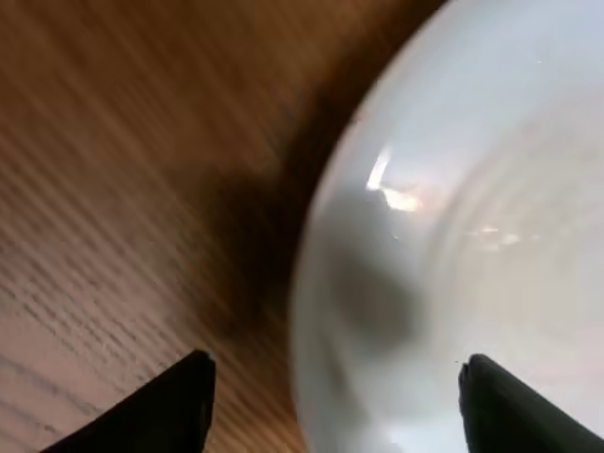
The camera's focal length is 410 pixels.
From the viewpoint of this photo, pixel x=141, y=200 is 10.0 cm away.
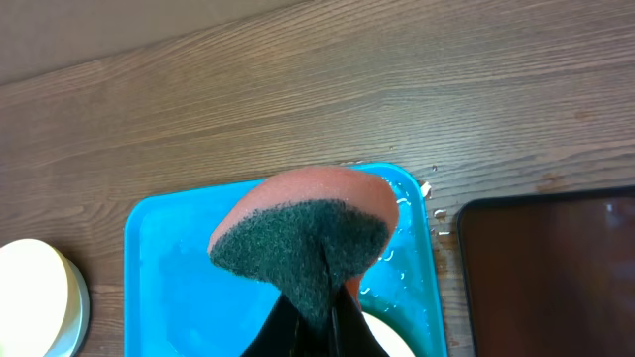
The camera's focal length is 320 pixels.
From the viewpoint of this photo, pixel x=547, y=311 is 31.3 cm away.
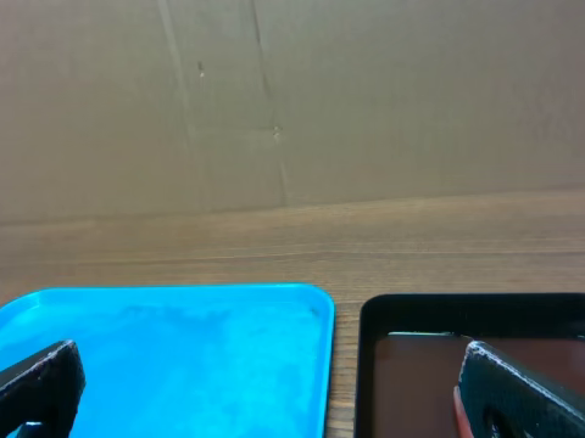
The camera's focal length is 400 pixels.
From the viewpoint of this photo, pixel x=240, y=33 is 55.9 cm away.
